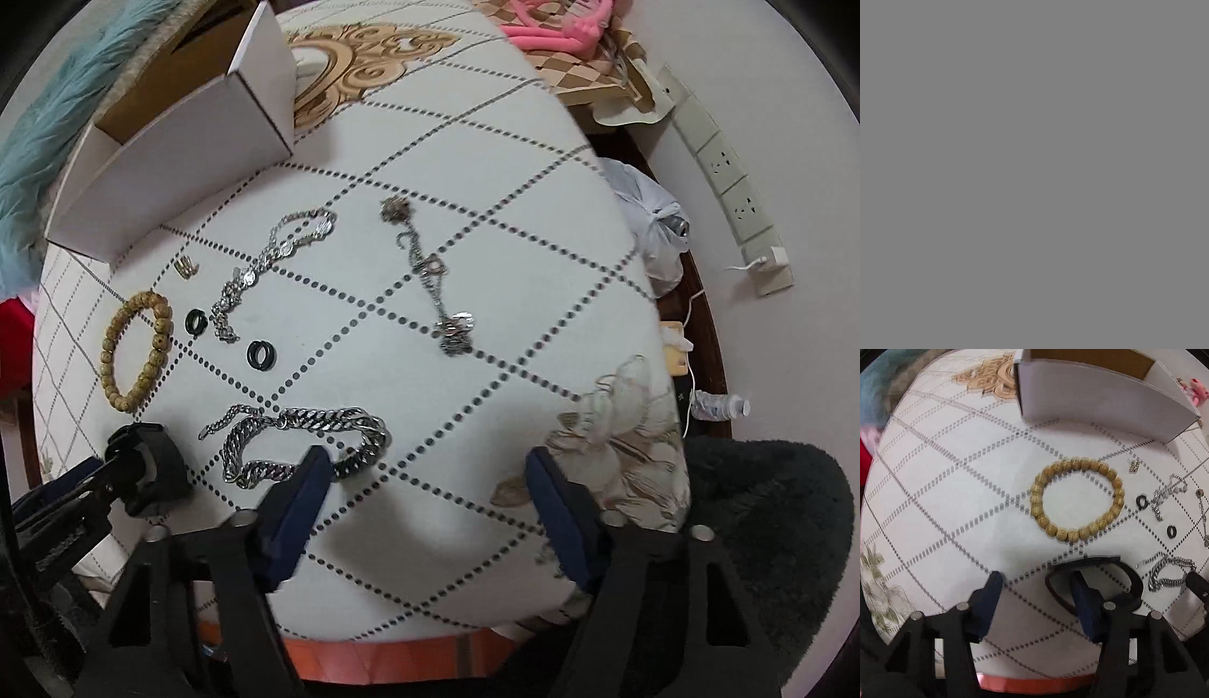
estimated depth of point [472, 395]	5.0 inches
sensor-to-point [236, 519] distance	2.8 inches
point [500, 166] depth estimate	5.4 inches
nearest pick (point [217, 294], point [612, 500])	point [612, 500]
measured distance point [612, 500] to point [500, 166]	6.3 inches
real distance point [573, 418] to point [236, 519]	4.9 inches
